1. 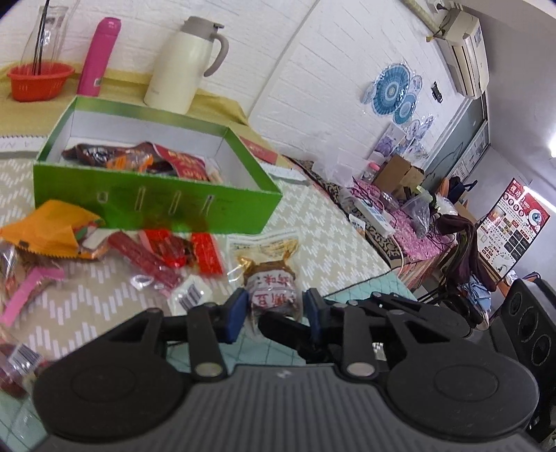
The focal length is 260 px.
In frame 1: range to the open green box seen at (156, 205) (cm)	22.7
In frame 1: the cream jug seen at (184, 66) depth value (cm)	48.8
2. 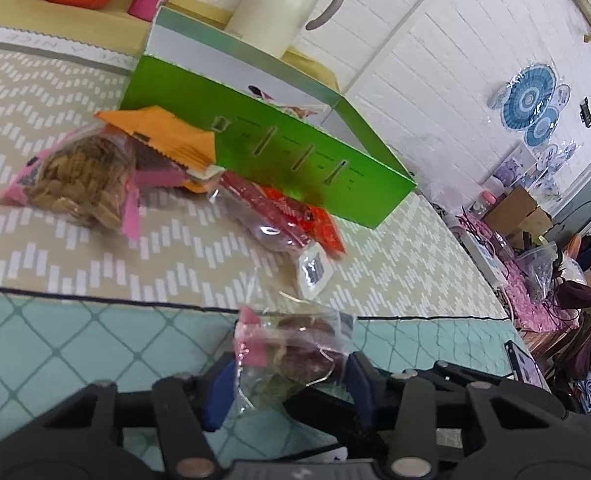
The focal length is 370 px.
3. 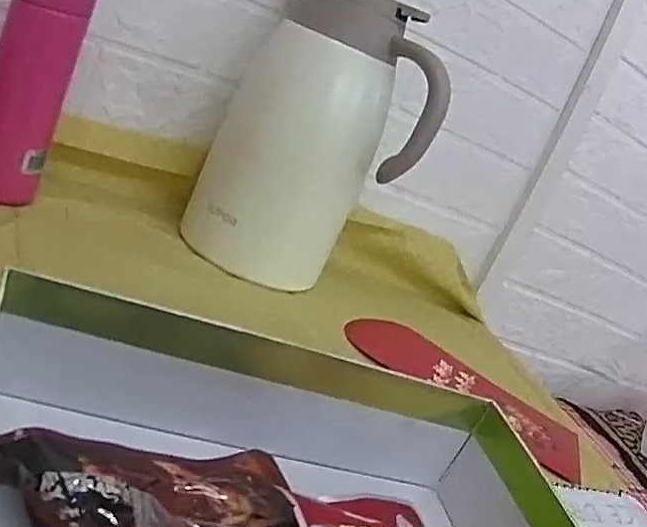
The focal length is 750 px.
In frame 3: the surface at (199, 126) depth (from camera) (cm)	66.2
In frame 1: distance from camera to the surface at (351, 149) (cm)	128.2
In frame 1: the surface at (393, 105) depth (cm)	120.9
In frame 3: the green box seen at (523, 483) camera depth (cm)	37.3
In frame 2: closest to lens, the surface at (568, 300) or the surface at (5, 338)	surface at (5, 338)
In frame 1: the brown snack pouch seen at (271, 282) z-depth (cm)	15.1
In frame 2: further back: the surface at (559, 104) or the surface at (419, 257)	surface at (559, 104)
